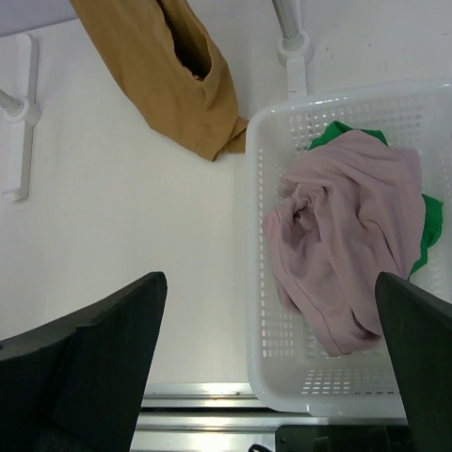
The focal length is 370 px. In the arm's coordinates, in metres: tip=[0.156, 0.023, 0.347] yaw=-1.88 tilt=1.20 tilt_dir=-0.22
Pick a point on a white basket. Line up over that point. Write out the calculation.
White basket: at (432, 117)
Where the gripper would land: (330, 324)
Gap right in the picture ≈ 0.137 m
Gap up in the picture ≈ 0.243 m
Picture right, in the arm's axes = (cos(yaw), sin(yaw)) = (cos(-1.88), sin(-1.88)) = (-0.304, -0.953)
Picture up, in the arm's axes = (-sin(yaw), cos(yaw)) = (0.953, -0.304)
Move = gap right × picture right + gap up × picture up = 0.137 × (-0.304, -0.953) + 0.243 × (0.953, -0.304) = (0.190, -0.204) m
New position = tip + move = (0.156, 0.023) + (0.190, -0.204) = (0.346, -0.181) m
Length of the move = √(0.190² + (-0.204)²) = 0.279 m
Lined up before moving (within 0.02 m)? 0.279 ≥ 0.02, so no
